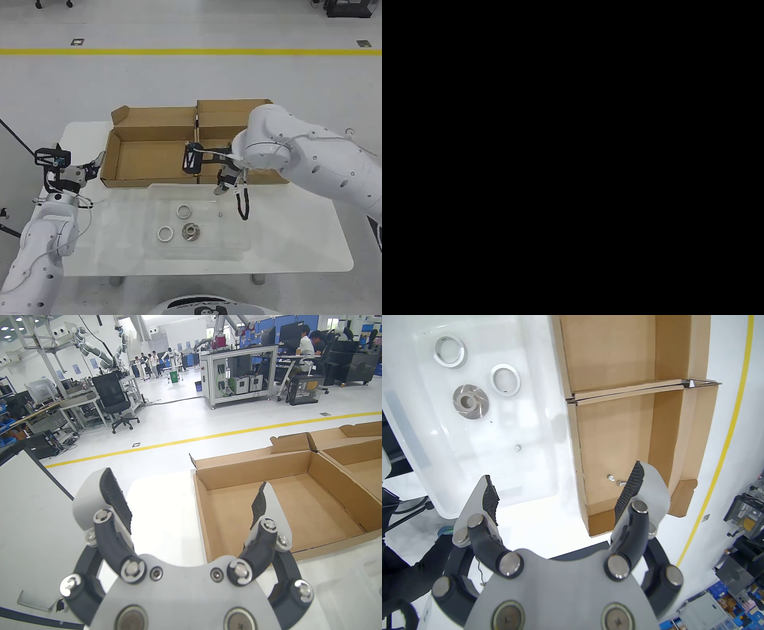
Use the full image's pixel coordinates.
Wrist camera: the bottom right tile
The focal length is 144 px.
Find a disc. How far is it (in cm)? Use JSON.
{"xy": [470, 401], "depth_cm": 23.3}
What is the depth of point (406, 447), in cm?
19.4
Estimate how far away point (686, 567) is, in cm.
257.6
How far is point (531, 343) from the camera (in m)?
0.227
